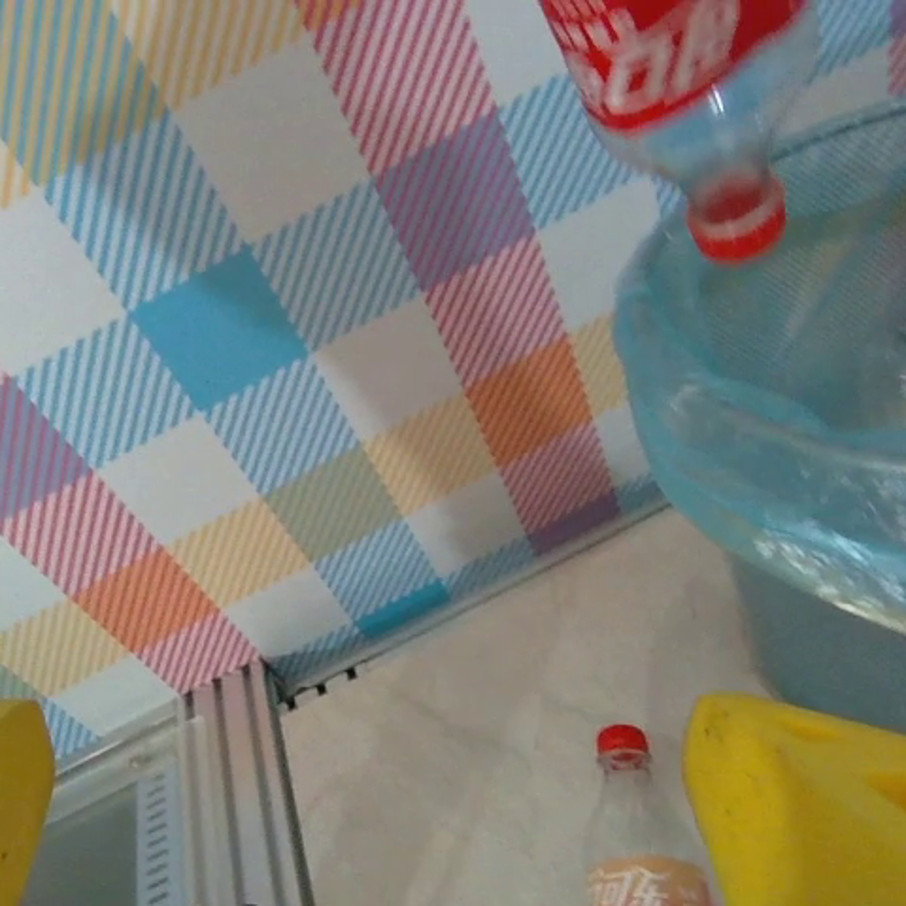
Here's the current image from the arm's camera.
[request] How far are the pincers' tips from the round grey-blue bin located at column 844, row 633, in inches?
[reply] 13.6
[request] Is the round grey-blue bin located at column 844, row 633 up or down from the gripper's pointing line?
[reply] down
